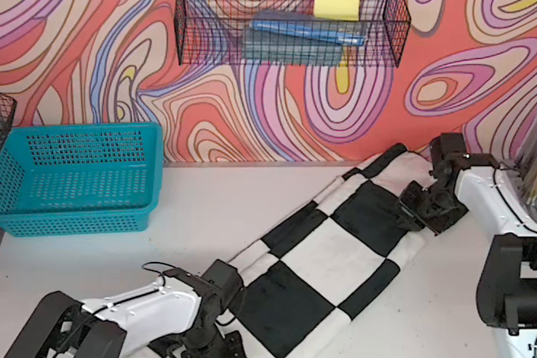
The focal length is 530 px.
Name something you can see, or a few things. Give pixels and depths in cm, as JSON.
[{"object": "black white checkered pillowcase", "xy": [303, 279], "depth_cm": 101.9}, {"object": "teal plastic basket", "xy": [114, 183], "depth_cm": 119.4}]
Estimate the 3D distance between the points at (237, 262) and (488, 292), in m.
0.483
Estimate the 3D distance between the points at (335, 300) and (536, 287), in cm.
36.4
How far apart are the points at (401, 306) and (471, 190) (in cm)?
28.1
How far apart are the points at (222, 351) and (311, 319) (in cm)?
21.6
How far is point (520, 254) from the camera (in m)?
0.681
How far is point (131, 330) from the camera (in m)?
0.546
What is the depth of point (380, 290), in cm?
100.4
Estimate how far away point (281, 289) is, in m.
1.015
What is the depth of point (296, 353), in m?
0.919
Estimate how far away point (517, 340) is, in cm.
68.8
